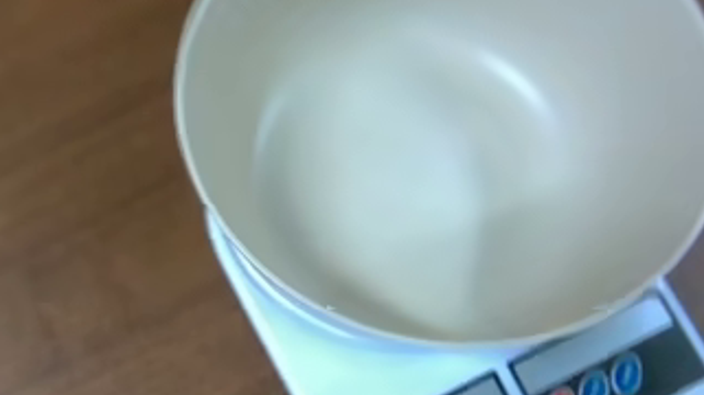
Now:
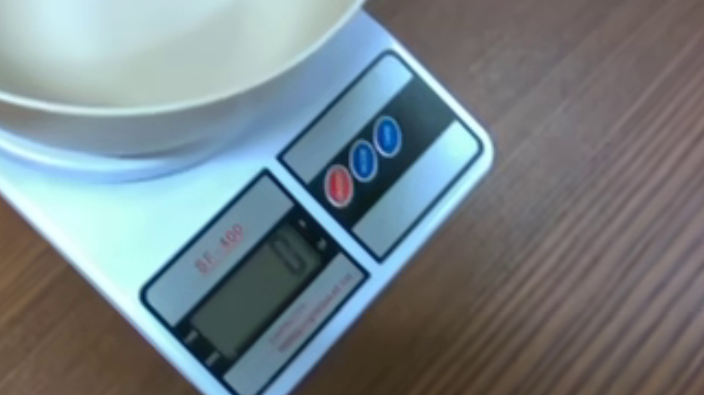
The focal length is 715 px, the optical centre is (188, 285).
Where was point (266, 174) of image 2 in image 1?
[493, 376]
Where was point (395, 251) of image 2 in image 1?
out of view
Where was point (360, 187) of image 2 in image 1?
out of view
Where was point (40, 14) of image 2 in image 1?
[331, 181]
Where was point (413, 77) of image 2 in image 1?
[673, 325]
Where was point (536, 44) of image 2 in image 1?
out of view
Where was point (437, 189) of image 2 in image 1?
out of view
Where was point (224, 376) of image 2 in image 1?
out of view
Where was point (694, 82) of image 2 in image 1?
out of view
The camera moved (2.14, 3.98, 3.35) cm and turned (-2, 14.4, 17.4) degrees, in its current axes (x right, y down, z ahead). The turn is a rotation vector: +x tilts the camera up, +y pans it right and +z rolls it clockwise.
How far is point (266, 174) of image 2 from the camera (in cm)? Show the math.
In image 1: (493, 376)
Lens distortion: small
With the camera's turn undone = (493, 376) rotated by (2, -14.4, -17.4) degrees = (308, 283)
Shift in y = 283 - 174 = 109 px
Pixels from centre = 283 - 285 = -2 px
Depth = (focal length * move down - pixels from centre * move ahead) / shift = (715 * 3.98 - (-2) * 3.35) / 109 = (2845.7 - (-6.7)) / 109 = 2852.4 / 109 = 26.2 cm
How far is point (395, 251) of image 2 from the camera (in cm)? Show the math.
In image 1: out of view, so can't triangulate
Depth by eye ~ 26.5 cm
